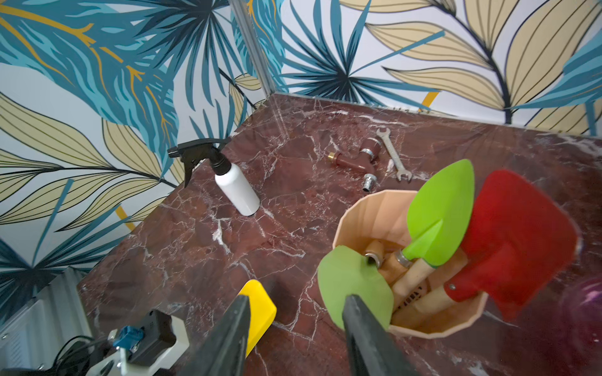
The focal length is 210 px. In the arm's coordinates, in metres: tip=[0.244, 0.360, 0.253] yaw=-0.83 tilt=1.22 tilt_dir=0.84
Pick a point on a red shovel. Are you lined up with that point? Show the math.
Red shovel: at (521, 242)
Going straight down, the gripper lands at: (345, 362)
Error right in the picture ≈ 0.138 m
Error up in the picture ≈ 0.043 m
Picture right, in the arm's axes = (cos(yaw), sin(yaw)) = (cos(-0.83), sin(-0.83)) = (0.675, -0.738)
Picture up, in the arm's axes = (-sin(yaw), cos(yaw)) = (0.738, 0.675)
Move = error right × picture right + error up × picture up = 0.138 × (0.675, -0.738) + 0.043 × (0.738, 0.675) = (0.125, -0.073) m
Goal = tip + move = (0.244, 0.360) + (0.125, -0.073) = (0.369, 0.287) m
Distance to move = √(0.125² + (-0.073)²) = 0.145 m
Lined up (within 0.02 m)? 0.145 ≥ 0.02, so no
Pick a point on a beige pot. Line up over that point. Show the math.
Beige pot: at (373, 220)
Going straight down, the gripper lands at: (345, 362)
Error right in the picture ≈ 0.065 m
Error up in the picture ≈ 0.135 m
Picture right, in the arm's axes = (cos(yaw), sin(yaw)) = (cos(-0.83), sin(-0.83)) = (0.675, -0.738)
Picture up, in the arm's axes = (-sin(yaw), cos(yaw)) = (0.738, 0.675)
Move = error right × picture right + error up × picture up = 0.065 × (0.675, -0.738) + 0.135 × (0.738, 0.675) = (0.144, 0.043) m
Goal = tip + move = (0.244, 0.360) + (0.144, 0.043) = (0.388, 0.403) m
Distance to move = √(0.144² + 0.043²) = 0.150 m
Lined up before the move (within 0.02 m)? 0.150 ≥ 0.02, so no
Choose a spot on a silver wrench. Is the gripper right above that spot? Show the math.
Silver wrench: at (402, 173)
Going straight down, the gripper lands at: (345, 362)
Error right in the picture ≈ 0.148 m
Error up in the picture ≈ 0.261 m
Picture right, in the arm's axes = (cos(yaw), sin(yaw)) = (cos(-0.83), sin(-0.83)) = (0.675, -0.738)
Picture up, in the arm's axes = (-sin(yaw), cos(yaw)) = (0.738, 0.675)
Move = error right × picture right + error up × picture up = 0.148 × (0.675, -0.738) + 0.261 × (0.738, 0.675) = (0.293, 0.067) m
Goal = tip + move = (0.244, 0.360) + (0.293, 0.067) = (0.537, 0.427) m
Distance to move = √(0.293² + 0.067²) = 0.301 m
Lined up (within 0.02 m)? 0.301 ≥ 0.02, so no
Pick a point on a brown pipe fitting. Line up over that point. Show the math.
Brown pipe fitting: at (360, 163)
Going straight down, the gripper lands at: (345, 362)
Error right in the picture ≈ 0.076 m
Error up in the picture ≈ 0.288 m
Picture right, in the arm's axes = (cos(yaw), sin(yaw)) = (cos(-0.83), sin(-0.83)) = (0.675, -0.738)
Picture up, in the arm's axes = (-sin(yaw), cos(yaw)) = (0.738, 0.675)
Move = error right × picture right + error up × picture up = 0.076 × (0.675, -0.738) + 0.288 × (0.738, 0.675) = (0.264, 0.138) m
Goal = tip + move = (0.244, 0.360) + (0.264, 0.138) = (0.508, 0.498) m
Distance to move = √(0.264² + 0.138²) = 0.298 m
Lined up before the move (within 0.02 m)? 0.298 ≥ 0.02, so no
